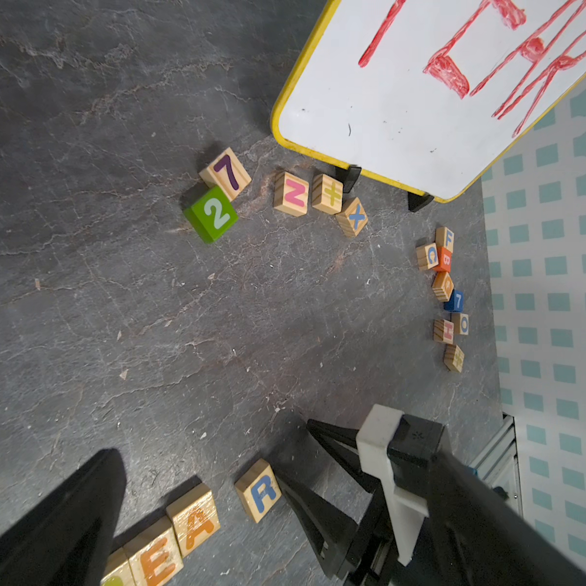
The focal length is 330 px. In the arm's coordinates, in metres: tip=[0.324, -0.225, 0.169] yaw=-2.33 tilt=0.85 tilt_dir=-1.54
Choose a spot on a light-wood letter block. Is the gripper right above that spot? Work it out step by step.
Light-wood letter block: at (257, 487)
Spot straight below the gripper: (124, 385)
Error right in the image ≈ 0.101 m
Error up in the image ≈ -0.086 m
Image right, in the arm's axes = (cos(yaw), sin(yaw)) = (cos(-2.33), sin(-2.33)) = (-0.688, -0.725)
Image up, in the arm's axes = (-sin(yaw), cos(yaw)) = (0.725, -0.688)
Move = error right × image right + error up × image up = 0.101 × (-0.688, -0.725) + (-0.086) × (0.725, -0.688) = (-0.132, -0.014) m
New position = tip + move = (0.324, -0.225) + (-0.132, -0.014) = (0.192, -0.239) m
Length of the move = √((-0.132)² + (-0.014)²) = 0.133 m
Lined up (within 0.02 m)? 0.133 ≥ 0.02, so no
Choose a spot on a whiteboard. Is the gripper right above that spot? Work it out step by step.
Whiteboard: at (420, 84)
Spot straight below the gripper: (124, 385)
Error right in the image ≈ 0.208 m
Error up in the image ≈ 0.231 m
Image right, in the arm's axes = (cos(yaw), sin(yaw)) = (cos(-2.33), sin(-2.33)) = (-0.688, -0.725)
Image up, in the arm's axes = (-sin(yaw), cos(yaw)) = (0.725, -0.688)
Move = error right × image right + error up × image up = 0.208 × (-0.688, -0.725) + 0.231 × (0.725, -0.688) = (0.024, -0.310) m
New position = tip + move = (0.324, -0.225) + (0.024, -0.310) = (0.348, -0.535) m
Length of the move = √(0.024² + (-0.310)²) = 0.311 m
Lined up (within 0.02 m)? 0.311 ≥ 0.02, so no
